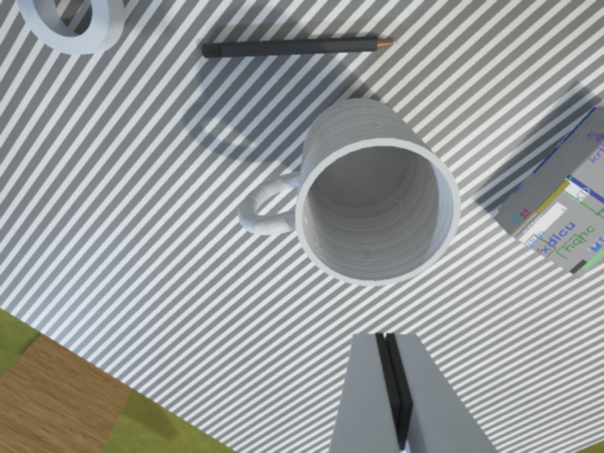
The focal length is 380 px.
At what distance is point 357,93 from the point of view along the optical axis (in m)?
0.237

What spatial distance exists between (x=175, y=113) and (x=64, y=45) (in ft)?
0.221

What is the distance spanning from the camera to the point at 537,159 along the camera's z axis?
25.2 cm

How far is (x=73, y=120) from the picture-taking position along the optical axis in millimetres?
251

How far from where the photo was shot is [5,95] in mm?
246

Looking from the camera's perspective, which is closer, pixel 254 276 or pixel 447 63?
pixel 447 63

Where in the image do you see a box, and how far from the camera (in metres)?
(563, 200), 0.232 metres

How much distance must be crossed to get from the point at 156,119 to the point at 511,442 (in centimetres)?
44.9

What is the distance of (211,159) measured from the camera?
0.260 m

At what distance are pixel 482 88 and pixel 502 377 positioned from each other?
26.2cm

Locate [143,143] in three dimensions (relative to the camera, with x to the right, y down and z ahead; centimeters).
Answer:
(-10.8, -5.6, 25.7)

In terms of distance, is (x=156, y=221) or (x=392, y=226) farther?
(x=156, y=221)

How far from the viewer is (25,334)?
1578mm

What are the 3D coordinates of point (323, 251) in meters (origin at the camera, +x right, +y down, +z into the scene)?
(0.011, 0.012, 0.188)

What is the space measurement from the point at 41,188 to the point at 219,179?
0.132 meters

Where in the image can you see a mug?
(364, 197)

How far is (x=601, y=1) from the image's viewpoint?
21.0 cm

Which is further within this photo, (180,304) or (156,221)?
(180,304)

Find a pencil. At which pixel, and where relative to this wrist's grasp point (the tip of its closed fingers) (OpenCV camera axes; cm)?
(295,46), offset (-2.6, -14.0, 11.3)

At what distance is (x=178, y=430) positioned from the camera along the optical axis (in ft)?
6.025
